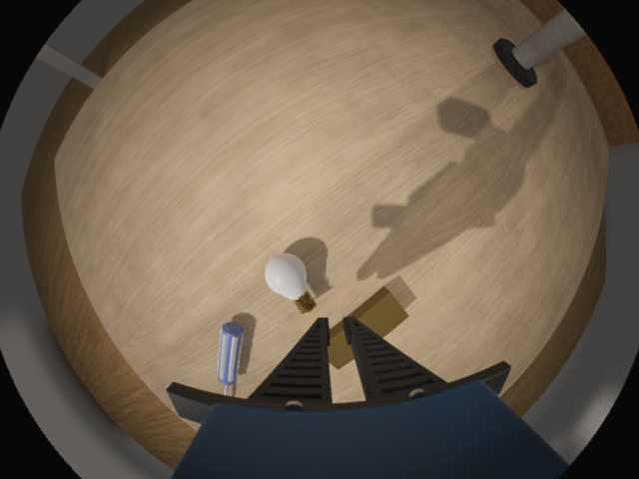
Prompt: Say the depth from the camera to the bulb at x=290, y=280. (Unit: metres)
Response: 0.130 m

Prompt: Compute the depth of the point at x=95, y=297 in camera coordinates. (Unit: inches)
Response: 6.1 in

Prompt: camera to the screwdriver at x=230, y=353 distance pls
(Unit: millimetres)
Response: 144 mm

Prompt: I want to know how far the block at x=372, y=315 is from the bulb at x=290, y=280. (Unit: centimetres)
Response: 6.8 cm

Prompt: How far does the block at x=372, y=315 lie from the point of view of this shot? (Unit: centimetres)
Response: 14.5 cm

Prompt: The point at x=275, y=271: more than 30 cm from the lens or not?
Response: no

